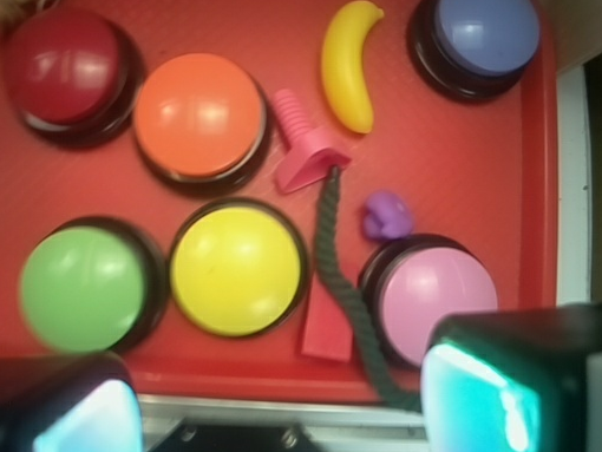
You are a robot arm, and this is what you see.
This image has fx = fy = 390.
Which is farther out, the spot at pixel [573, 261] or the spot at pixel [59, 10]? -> spot at pixel [573, 261]
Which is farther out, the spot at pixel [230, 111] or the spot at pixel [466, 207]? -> spot at pixel [466, 207]
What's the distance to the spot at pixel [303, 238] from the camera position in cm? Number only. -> 24.8
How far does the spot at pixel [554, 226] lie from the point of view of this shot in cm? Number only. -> 25.6
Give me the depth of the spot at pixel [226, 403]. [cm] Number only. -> 23.4
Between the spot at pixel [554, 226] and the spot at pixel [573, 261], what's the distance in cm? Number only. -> 4.6
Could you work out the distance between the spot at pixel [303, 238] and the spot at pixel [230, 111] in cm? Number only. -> 8.8
